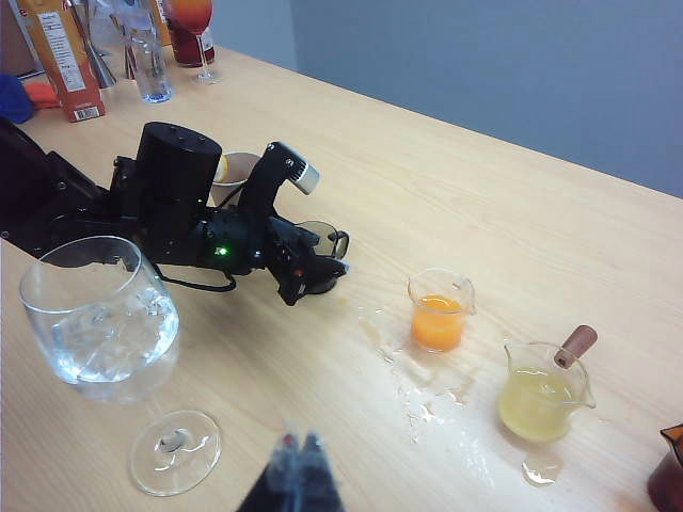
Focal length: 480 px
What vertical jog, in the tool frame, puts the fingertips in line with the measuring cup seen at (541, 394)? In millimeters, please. Down: 232 millimeters.
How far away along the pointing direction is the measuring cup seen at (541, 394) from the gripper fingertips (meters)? Approximately 0.229 meters.
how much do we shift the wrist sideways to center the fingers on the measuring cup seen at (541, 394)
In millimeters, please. Right: 167 millimeters.
